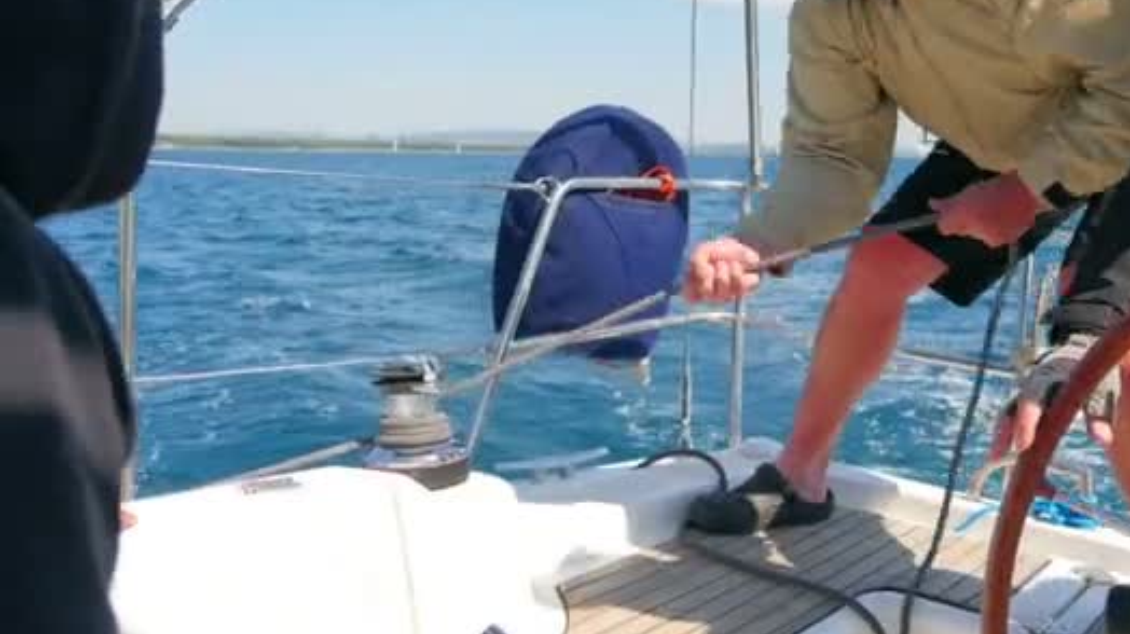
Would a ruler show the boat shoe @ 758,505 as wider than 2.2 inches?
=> Yes.
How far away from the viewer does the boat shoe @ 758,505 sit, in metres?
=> 3.235
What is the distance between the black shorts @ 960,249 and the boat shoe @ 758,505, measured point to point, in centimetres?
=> 54.6
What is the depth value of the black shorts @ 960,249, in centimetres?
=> 315.8
